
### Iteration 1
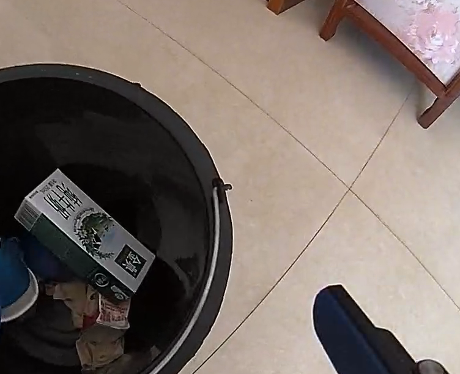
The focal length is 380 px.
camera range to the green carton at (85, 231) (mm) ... 310
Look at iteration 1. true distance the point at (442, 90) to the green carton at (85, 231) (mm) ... 668

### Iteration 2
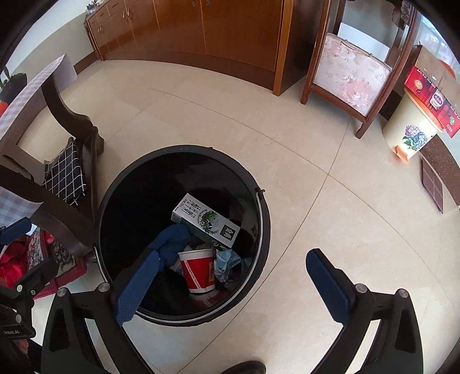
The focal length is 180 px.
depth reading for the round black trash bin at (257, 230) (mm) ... 195
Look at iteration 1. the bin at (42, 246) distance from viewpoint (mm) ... 330
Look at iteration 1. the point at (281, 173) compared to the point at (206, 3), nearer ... point at (281, 173)
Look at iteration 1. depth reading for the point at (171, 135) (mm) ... 238
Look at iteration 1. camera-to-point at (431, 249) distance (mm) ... 573
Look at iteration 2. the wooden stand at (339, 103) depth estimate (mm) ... 514
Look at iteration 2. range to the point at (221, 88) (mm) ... 678
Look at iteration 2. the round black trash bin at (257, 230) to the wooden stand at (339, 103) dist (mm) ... 638
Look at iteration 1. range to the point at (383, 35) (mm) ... 651
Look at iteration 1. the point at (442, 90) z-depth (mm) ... 628
